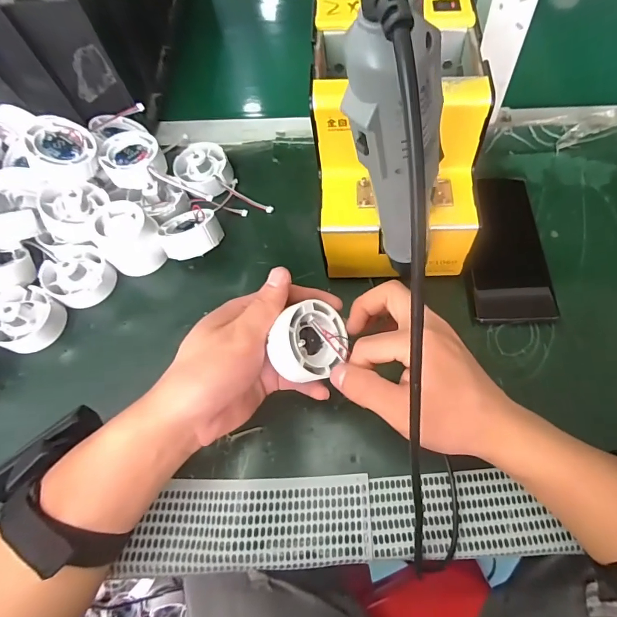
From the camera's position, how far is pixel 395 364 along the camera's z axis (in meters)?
0.259

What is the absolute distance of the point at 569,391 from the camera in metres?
0.306

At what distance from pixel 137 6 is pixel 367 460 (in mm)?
540

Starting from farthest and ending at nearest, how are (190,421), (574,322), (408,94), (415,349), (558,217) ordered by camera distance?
1. (558,217)
2. (574,322)
3. (190,421)
4. (415,349)
5. (408,94)

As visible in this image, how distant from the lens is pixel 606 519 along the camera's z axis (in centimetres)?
20.8

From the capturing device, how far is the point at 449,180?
31.0 centimetres

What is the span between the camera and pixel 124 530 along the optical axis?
0.275 m

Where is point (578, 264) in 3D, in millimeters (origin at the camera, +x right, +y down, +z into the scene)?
(257, -42, 353)

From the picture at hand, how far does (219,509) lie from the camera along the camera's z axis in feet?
0.997

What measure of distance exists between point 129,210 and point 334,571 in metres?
0.423

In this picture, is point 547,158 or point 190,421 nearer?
point 190,421

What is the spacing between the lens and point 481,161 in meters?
0.421

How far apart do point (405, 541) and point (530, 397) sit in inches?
5.83

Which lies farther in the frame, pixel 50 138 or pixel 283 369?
pixel 50 138

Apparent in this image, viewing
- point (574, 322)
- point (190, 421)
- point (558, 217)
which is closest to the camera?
point (190, 421)

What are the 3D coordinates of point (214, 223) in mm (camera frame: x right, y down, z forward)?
(-82, -78, 390)

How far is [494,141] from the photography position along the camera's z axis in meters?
0.423

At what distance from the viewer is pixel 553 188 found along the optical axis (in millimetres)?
396

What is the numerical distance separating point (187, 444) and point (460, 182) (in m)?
0.276

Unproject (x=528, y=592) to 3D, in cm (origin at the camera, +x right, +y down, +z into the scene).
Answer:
(26.0, 33.3, 44.1)

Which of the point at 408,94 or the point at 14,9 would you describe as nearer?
the point at 408,94

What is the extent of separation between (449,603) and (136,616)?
56.6 cm

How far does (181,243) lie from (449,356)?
262 millimetres
